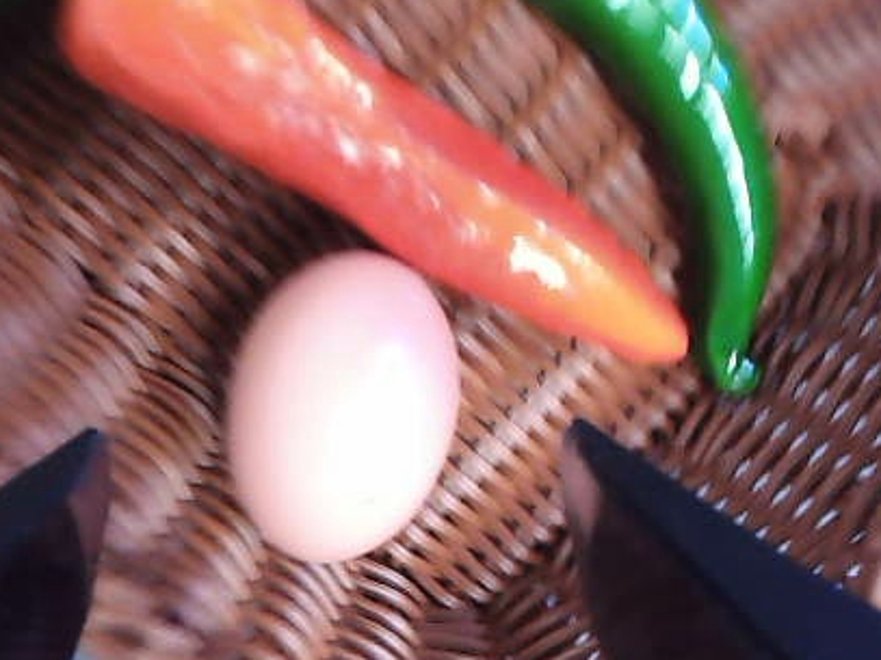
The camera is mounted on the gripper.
- in this photo, which way does the basket at (94, 262) have to slide to end up at the egg: right or left?
(A) right
(B) left
- (A) right
- with the egg as reference, is the basket at (94, 262) up or down in the image
(A) down
(B) up
- (B) up
- Is the egg less wide than 9.4 cm?
(A) No
(B) Yes
- (B) Yes
